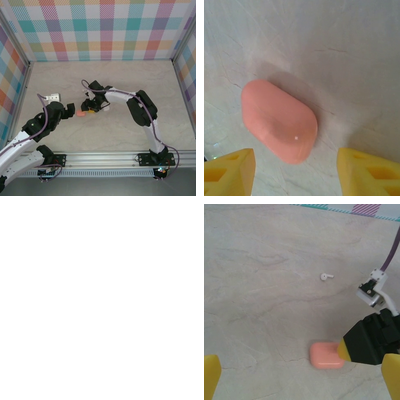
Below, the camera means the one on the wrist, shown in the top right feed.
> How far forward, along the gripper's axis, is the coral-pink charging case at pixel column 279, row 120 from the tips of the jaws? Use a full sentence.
Depth-wise, along the approach, the coral-pink charging case at pixel column 279, row 120 lies in front of the fingers by 0.011 meters.
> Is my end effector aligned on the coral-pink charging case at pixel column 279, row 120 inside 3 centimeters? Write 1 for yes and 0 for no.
1
